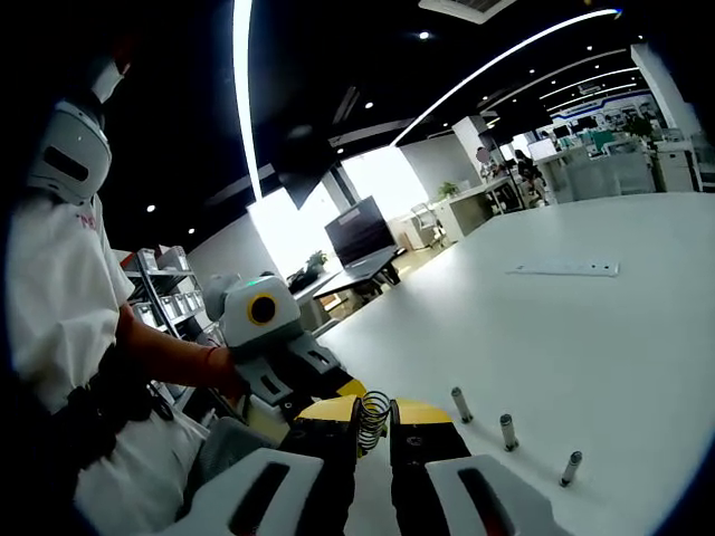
Assuming identical actual sizes, which would cover fewer pixels: the dark monitor at <359, 231> or the pin at <465, 413>?

The dark monitor.

If a crop mistakenly cut the pin at <465, 413> out of the photo, which half was kept, right or left?

Left.

In a depth map coloured red for near and blue for far, would the pin at <465, 413> be redder than the dark monitor at <359, 231>?

Yes.

